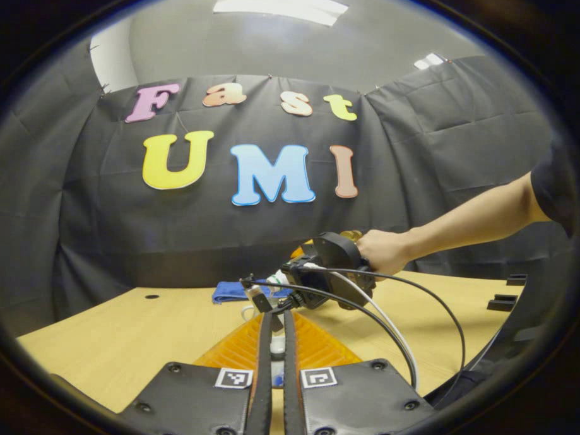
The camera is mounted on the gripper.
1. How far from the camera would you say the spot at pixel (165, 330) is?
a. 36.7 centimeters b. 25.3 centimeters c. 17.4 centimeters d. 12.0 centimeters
a
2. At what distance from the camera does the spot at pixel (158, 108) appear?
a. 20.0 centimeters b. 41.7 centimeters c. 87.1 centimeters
c
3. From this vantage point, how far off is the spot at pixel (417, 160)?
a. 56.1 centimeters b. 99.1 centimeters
b
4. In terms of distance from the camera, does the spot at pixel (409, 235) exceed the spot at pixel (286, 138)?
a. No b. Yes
a
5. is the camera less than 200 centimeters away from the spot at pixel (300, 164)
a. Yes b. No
a
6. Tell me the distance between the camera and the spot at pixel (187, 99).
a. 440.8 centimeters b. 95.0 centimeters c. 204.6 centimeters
b
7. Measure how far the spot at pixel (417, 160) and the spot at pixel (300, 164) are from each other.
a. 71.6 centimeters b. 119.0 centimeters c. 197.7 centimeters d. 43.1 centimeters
a
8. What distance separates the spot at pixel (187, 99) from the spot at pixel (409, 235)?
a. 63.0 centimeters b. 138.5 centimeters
b
